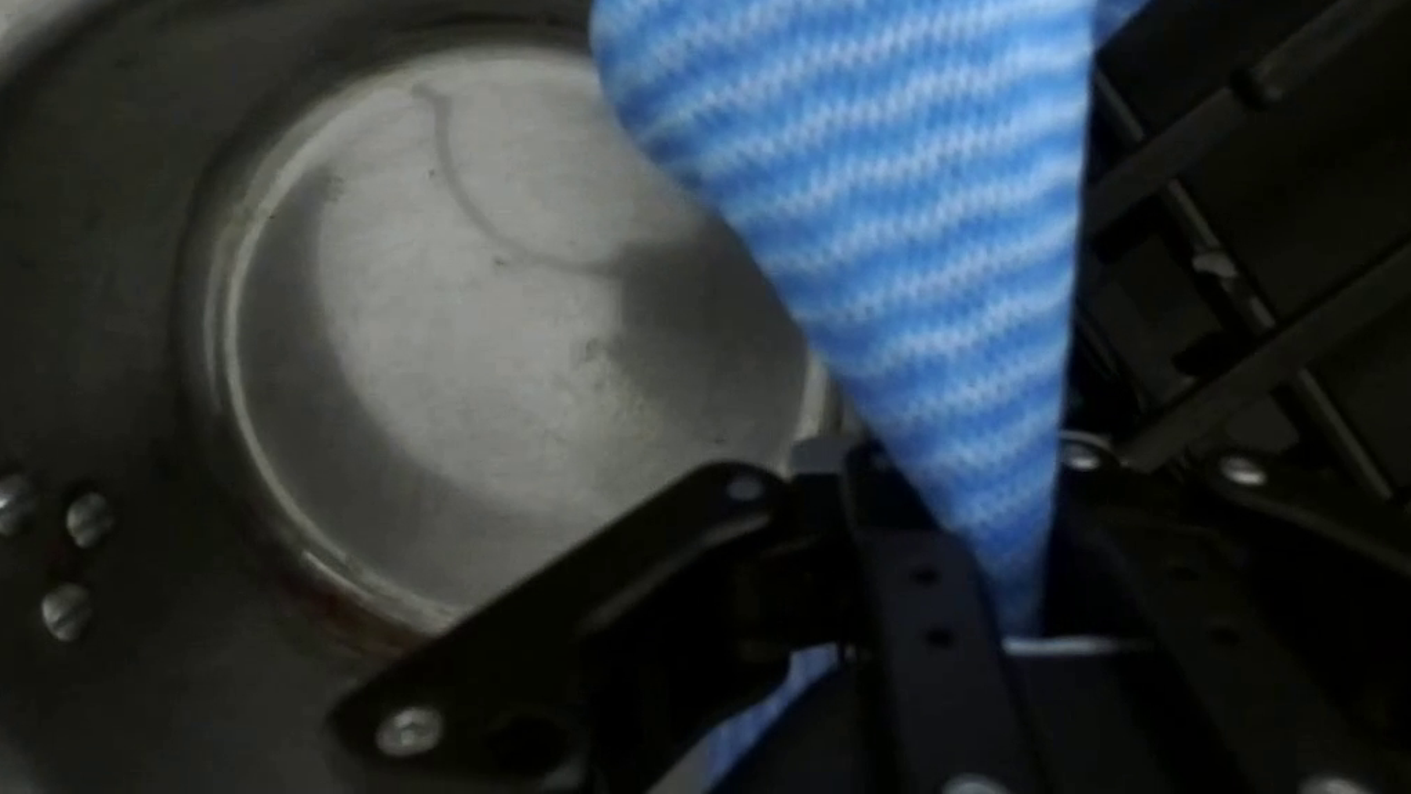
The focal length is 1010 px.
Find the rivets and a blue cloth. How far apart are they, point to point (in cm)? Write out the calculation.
Rivets: pixel (89, 518), depth: about 16.5 cm
Blue cloth: pixel (886, 103), depth: about 10.8 cm
Gap across the image: about 13.4 cm
Depth gap = 16.5 - 10.8 = 5.7 cm
Distance = sqrt(gap across the image^2 + depth gap^2) = sqrt(13.4^2 + 5.7^2) = 14.6 cm
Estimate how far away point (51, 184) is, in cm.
14.8
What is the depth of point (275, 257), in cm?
19.3
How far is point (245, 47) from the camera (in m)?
0.16
